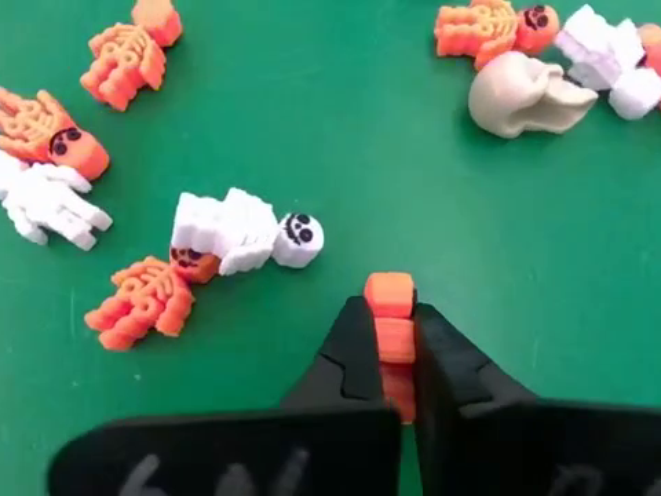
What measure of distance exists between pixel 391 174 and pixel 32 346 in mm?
103

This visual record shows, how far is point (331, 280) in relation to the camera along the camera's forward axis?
0.386ft

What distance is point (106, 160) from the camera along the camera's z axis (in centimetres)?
12.4

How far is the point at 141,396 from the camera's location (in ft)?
0.360

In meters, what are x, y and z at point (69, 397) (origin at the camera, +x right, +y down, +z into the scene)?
(-0.063, 0.036, 0.110)

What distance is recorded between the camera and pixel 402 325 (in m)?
0.096

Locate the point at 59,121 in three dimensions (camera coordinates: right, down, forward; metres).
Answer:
(-0.071, -0.033, 0.120)

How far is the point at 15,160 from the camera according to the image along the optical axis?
0.118m

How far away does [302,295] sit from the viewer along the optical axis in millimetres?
117

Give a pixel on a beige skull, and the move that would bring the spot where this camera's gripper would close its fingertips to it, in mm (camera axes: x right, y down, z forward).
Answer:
[523, 97], offset (36, -59, 7)

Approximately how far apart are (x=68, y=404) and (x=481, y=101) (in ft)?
0.431

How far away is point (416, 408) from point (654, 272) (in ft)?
0.266

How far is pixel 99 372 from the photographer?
0.112m

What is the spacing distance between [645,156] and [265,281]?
4.54 inches

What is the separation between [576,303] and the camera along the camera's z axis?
0.115 metres
